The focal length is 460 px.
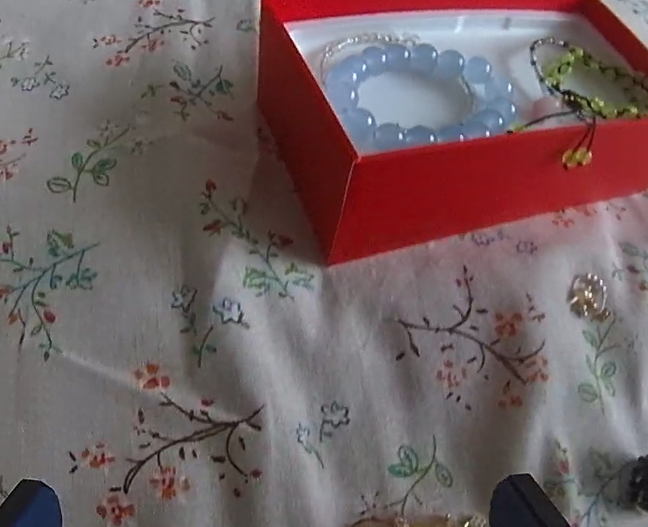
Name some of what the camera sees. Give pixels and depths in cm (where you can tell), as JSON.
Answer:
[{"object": "red box", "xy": [490, 188], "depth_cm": 19.2}, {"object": "blue bead bracelet", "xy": [420, 94]}]

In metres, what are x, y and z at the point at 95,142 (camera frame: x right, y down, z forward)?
(-0.093, -0.052, 0.210)

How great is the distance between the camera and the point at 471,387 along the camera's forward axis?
0.596 ft

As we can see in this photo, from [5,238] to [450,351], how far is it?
0.17 meters

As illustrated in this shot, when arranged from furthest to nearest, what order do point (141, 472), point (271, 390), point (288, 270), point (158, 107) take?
point (158, 107)
point (288, 270)
point (271, 390)
point (141, 472)

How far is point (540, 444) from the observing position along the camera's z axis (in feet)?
0.56

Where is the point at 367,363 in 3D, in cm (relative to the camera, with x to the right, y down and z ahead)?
(1.5, 3.3, 18.2)

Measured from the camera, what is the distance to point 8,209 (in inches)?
7.47

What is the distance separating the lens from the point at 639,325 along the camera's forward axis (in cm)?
20.3

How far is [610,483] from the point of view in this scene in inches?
6.66

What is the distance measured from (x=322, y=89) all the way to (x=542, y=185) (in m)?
0.09

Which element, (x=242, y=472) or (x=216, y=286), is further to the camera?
(x=216, y=286)

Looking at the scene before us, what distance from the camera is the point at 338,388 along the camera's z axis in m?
0.18

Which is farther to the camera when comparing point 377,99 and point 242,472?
point 377,99

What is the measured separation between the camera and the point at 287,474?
0.16m

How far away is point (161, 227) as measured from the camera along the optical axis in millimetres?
191

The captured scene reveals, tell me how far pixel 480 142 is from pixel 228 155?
9.9cm

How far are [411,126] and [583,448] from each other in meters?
0.13
